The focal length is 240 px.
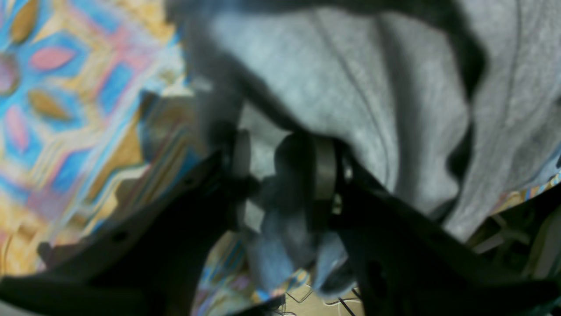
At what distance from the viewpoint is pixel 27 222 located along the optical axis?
10.2 centimetres

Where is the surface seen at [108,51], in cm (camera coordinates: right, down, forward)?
(-6.9, -4.3, 9.2)

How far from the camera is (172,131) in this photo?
107mm

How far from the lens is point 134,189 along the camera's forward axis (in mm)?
109

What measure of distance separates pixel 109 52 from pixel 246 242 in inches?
4.01

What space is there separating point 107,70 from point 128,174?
0.04m

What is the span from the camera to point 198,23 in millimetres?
93

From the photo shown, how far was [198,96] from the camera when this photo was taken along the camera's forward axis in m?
0.10

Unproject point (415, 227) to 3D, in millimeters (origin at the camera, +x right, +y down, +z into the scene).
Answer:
(34, 18, 63)

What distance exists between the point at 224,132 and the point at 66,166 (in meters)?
0.07

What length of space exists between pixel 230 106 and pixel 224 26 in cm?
3.0

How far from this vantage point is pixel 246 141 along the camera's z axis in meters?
0.10

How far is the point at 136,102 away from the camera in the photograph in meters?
0.10

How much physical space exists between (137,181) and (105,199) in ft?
0.05

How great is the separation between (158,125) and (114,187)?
1.36 inches

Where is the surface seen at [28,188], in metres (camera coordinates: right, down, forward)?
(-0.107, 0.012, 0.097)

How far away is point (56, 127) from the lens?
94 millimetres

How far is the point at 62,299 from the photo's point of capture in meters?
0.04
